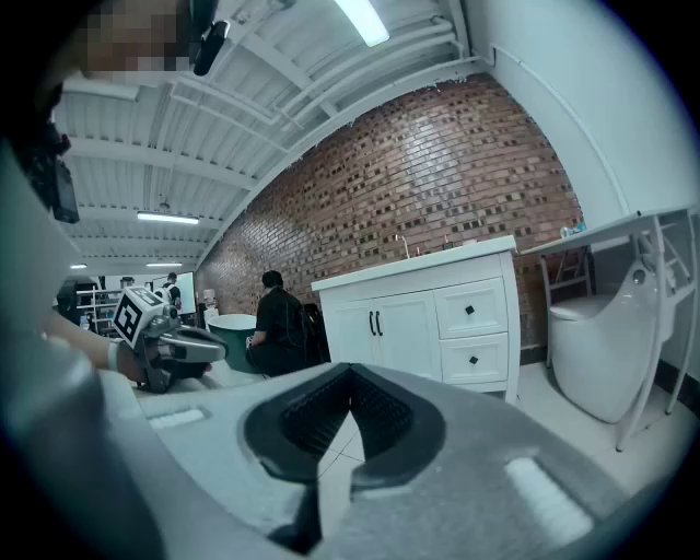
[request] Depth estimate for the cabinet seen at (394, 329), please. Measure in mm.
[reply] Roughly 769 millimetres from the viewpoint.
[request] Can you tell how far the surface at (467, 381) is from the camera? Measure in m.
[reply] Looks like 0.580 metres.
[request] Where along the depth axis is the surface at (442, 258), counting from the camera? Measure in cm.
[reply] The depth is 61.1 centimetres.
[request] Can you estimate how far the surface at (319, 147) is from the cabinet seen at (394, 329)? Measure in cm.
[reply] My estimate is 204.7 centimetres.
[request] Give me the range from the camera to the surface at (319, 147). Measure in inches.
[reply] About 62.3 inches.
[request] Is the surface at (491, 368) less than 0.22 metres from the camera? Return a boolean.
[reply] false
